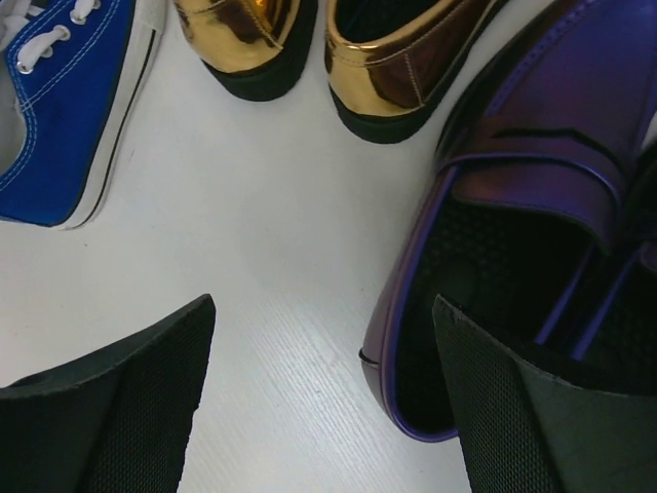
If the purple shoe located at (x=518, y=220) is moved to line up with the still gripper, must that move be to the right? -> no
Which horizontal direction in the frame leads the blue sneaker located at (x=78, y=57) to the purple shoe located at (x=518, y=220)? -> right
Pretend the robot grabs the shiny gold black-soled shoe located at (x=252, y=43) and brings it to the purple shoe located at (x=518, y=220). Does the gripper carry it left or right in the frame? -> right
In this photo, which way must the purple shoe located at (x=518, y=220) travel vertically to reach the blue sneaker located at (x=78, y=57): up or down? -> up
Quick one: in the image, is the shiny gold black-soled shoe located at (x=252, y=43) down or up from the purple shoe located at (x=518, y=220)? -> up
